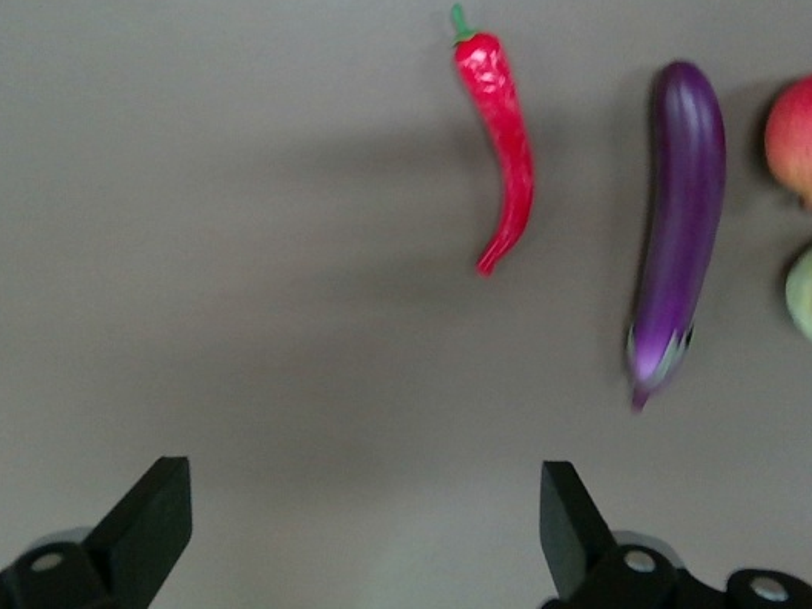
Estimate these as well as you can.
<question>Let me know the depth of the chili at <501, 148>.
A. 0.046 meters
B. 0.376 meters
C. 0.187 meters
D. 0.093 meters</question>
<answer>B</answer>
<question>Let me know the depth of the eggplant at <677, 220>.
A. 0.374 meters
B. 0.553 meters</question>
<answer>A</answer>
<question>What is the real-world size of the eggplant at <677, 220> at its longest?
A. 0.216 meters
B. 0.131 meters</question>
<answer>A</answer>
